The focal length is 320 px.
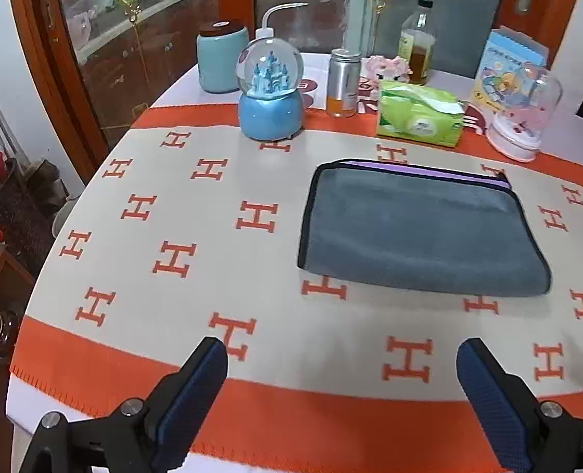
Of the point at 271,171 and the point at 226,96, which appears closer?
the point at 271,171

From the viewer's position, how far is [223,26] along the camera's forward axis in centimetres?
50.3

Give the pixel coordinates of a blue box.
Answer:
[509, 70]

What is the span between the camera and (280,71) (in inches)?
16.36

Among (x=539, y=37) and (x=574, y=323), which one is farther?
(x=539, y=37)

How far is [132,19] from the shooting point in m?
0.716

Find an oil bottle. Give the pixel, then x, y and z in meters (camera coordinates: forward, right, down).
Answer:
[418,41], at (0.521, 0.238, -0.400)

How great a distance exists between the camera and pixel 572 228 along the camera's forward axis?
1.179ft

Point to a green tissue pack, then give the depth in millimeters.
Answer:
(418, 114), 432 millimeters

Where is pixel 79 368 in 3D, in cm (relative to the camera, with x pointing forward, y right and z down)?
(27.5, -24.1, 13.8)

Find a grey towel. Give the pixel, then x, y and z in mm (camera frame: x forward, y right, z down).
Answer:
[418, 232], at (351, 147, -6)

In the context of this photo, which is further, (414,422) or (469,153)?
(469,153)

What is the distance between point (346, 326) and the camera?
0.298m

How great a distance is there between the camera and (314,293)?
32.2 centimetres

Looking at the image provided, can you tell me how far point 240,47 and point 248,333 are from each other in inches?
20.03

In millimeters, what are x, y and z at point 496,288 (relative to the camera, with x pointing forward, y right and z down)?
(296, 223, 56)

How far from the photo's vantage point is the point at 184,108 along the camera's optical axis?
562 millimetres

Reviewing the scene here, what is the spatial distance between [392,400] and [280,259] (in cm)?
18.6

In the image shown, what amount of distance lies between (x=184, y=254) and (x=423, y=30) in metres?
0.593

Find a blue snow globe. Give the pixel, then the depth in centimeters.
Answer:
(270, 91), 42.6 centimeters

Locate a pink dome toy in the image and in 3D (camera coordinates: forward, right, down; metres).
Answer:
(523, 117), at (0.409, 0.380, -0.211)

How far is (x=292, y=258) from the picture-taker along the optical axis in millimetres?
349

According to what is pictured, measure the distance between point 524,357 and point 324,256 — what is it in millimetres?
246
